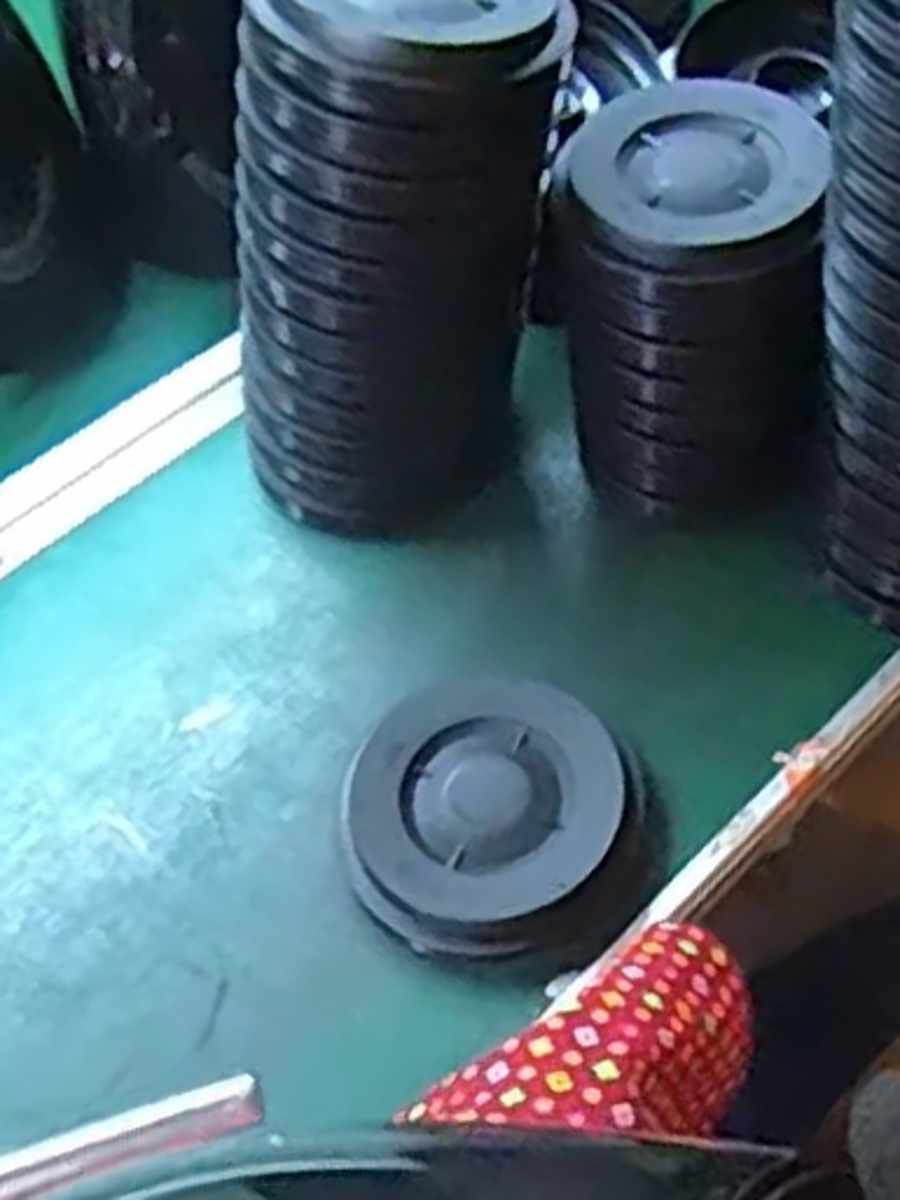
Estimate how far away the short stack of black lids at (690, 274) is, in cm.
67.9
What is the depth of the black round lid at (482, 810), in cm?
60.3
